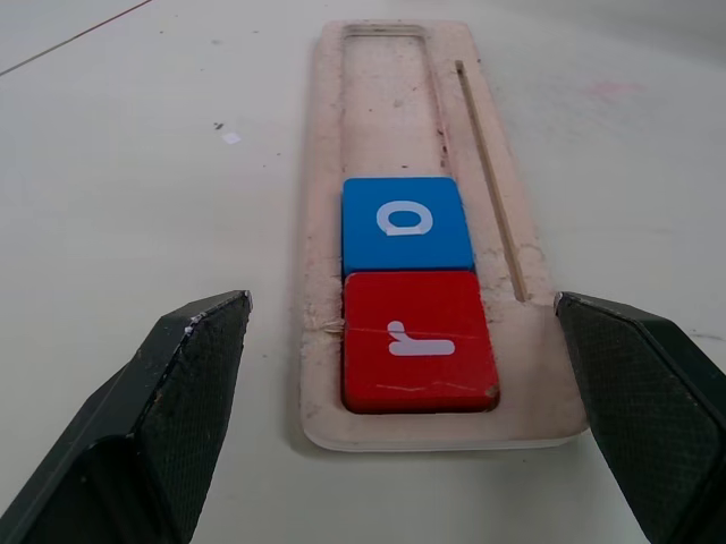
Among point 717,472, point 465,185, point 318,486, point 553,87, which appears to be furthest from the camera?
point 553,87

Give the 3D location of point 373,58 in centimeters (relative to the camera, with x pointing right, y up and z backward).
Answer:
(0.4, 7.6, -15.7)

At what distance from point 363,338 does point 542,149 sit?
3.39 inches

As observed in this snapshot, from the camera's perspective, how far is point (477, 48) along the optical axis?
6.41 inches

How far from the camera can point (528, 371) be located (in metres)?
0.091

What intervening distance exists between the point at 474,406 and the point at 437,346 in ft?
0.043

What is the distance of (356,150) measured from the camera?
0.430 ft

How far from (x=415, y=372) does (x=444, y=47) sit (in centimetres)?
12.5

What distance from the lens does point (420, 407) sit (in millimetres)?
84

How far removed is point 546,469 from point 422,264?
4.7cm

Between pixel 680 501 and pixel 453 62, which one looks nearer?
pixel 680 501

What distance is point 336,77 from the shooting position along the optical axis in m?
0.147

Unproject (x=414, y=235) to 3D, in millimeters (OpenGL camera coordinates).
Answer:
(12, 9, -103)

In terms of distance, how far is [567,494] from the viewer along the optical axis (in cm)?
8.1

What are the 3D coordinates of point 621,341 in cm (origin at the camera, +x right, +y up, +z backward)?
(4.4, -1.2, -7.6)

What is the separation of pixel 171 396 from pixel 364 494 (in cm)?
4.1

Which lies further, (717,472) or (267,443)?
(267,443)

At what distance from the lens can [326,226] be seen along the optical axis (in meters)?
0.111

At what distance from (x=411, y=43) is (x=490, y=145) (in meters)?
0.060

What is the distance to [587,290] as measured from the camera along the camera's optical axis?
10.6 cm

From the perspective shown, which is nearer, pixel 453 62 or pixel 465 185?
pixel 465 185

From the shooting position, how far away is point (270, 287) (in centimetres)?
10.8

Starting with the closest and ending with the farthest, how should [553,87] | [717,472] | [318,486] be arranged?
[717,472] → [318,486] → [553,87]
